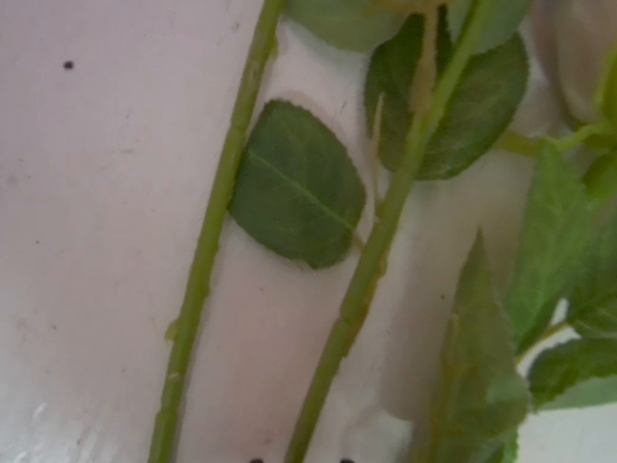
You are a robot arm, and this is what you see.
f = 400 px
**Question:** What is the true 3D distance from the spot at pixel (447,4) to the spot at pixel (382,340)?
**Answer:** Approx. 8.2 centimetres.

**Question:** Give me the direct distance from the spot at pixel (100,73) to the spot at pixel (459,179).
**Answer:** Approx. 9.9 centimetres.

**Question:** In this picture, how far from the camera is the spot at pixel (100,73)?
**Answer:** Approx. 10.0 centimetres.

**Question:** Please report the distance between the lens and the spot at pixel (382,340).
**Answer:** Approx. 11.2 centimetres.

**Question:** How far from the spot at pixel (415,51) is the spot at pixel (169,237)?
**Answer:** Approx. 7.5 centimetres.

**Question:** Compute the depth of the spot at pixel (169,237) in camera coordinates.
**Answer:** Approx. 10.2 centimetres.

